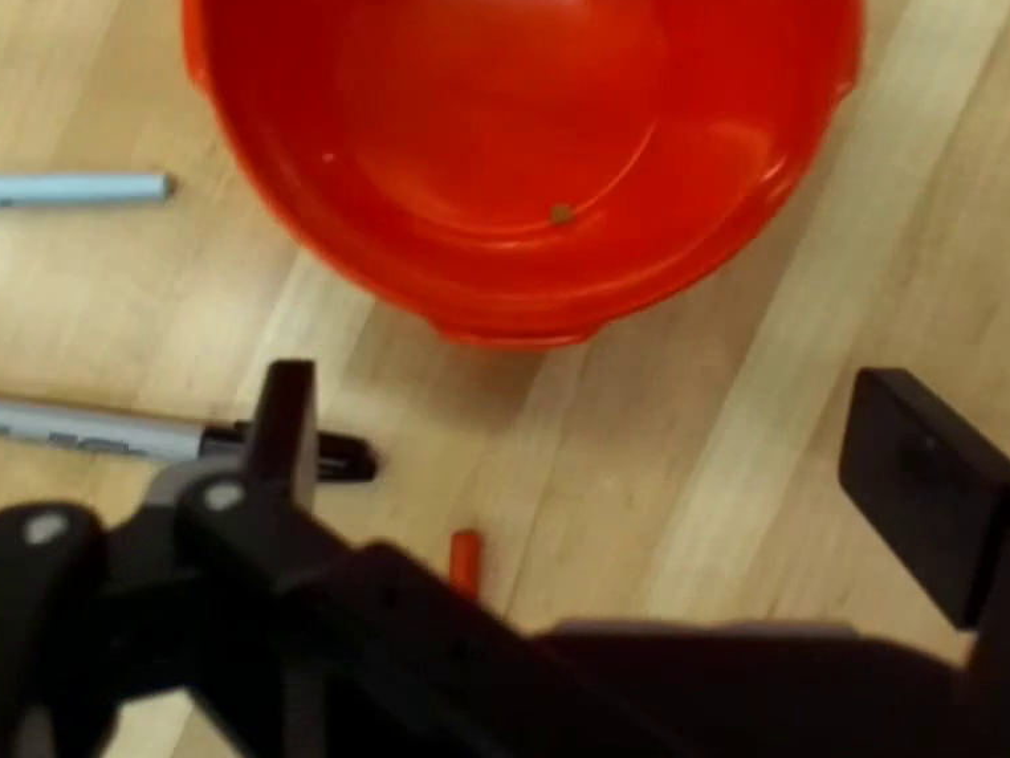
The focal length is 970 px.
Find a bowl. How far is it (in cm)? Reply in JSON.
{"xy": [500, 80], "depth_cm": 27.9}
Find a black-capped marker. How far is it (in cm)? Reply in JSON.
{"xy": [90, 428], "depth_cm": 28.5}
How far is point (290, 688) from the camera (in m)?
0.095
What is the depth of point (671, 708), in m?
0.084
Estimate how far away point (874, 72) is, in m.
0.286
